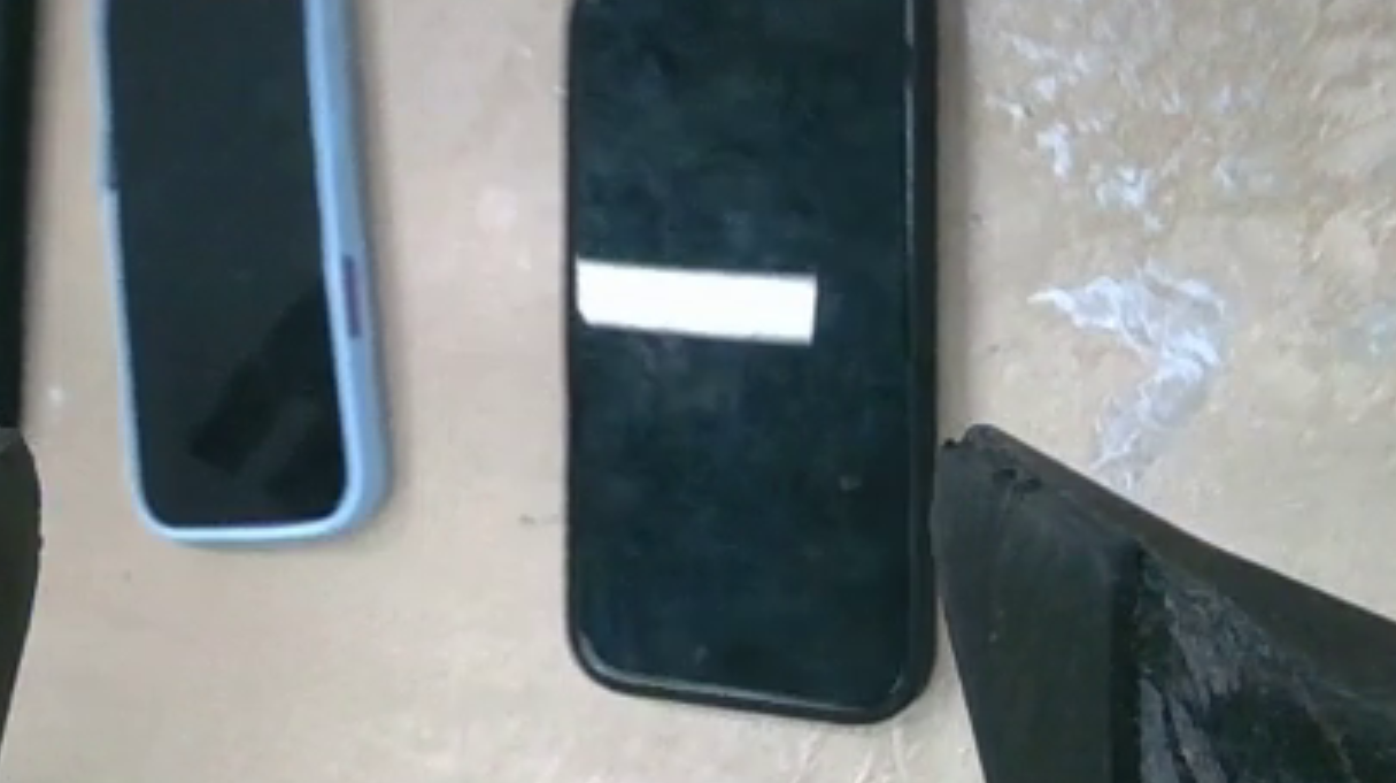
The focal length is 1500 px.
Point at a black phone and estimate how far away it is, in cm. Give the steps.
Location: (749, 491)
Edges: (570, 325), (932, 325)
Span in pixels = 932 - 570 = 362 px
Actual span ~ 7.4 cm
Depth = focal length * actual span / span in pixels = 1500 * 7.4 / 362 = 30.7 cm
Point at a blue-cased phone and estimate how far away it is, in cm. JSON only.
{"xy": [232, 222], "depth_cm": 36.1}
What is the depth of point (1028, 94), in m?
0.275
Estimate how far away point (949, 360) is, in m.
0.283
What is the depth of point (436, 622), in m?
0.344
